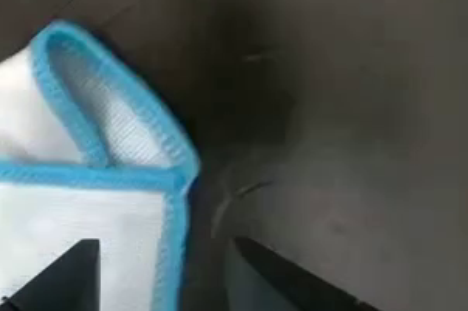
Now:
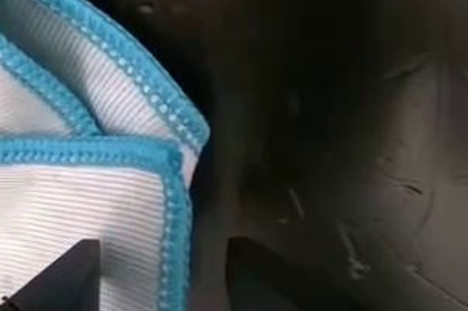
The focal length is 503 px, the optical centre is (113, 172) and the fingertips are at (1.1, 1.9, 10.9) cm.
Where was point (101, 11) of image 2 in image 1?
[131, 72]
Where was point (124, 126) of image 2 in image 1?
[134, 160]
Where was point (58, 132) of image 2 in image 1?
[76, 162]
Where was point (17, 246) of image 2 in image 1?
[28, 253]
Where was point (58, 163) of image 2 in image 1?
[76, 185]
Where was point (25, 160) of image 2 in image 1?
[48, 180]
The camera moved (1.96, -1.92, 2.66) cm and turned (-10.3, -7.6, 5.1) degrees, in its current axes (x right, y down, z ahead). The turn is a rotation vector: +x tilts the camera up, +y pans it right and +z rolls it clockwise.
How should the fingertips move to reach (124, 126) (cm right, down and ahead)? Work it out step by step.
Same point in image 1: (134, 160)
Lens distortion: small
Without the rotation = (134, 160) rotated by (10.3, 7.6, -5.1) degrees = (198, 62)
Disparity in x = 198 - 124 = 74 px
Pixels from centre = 198 - 113 = 85 px
Depth = (focal length * move right - pixels from centre * move ahead) / disparity = (503 * 1.96 - 85 * 2.66) / 74 = (985.88 - 226.1) / 74 = 759.78 / 74 = 10.3 cm
Right of the camera = (x - centre x) * depth / focal length = (124 - 113) * 10.3 / 503 = 0.2 cm
Down from the camera = (y - centre y) * depth / focal length = (126 - 172) * 10.3 / 503 = -0.9 cm
From the fingertips = (right, down, depth) - fingertips = (0.2, -0.9, 10.3) - (1.1, 1.9, 10.9) = (-0.9, -2.8, -0.6) cm
If I closed now, would that point be between the fingertips? no
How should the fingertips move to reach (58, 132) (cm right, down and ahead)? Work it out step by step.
Same point in image 1: (76, 162)
Lens distortion: small
Without the rotation = (76, 162) rotated by (10.3, 7.6, -5.1) degrees = (138, 71)
Disparity in x = 138 - 58 = 80 px
Pixels from centre = 138 - 113 = 25 px
Depth = (focal length * move right - pixels from centre * move ahead) / disparity = (503 * 1.96 - 25 * 2.66) / 80 = (985.88 - 66.5) / 80 = 919.38 / 80 = 11.5 cm
Right of the camera = (x - centre x) * depth / focal length = (58 - 113) * 11.5 / 503 = -1.3 cm
Down from the camera = (y - centre y) * depth / focal length = (132 - 172) * 11.5 / 503 = -0.9 cm
From the fingertips = (right, down, depth) - fingertips = (-1.3, -0.9, 11.5) - (1.1, 1.9, 10.9) = (-2.4, -2.8, 0.6) cm
If I closed now, would that point be between the fingertips? no
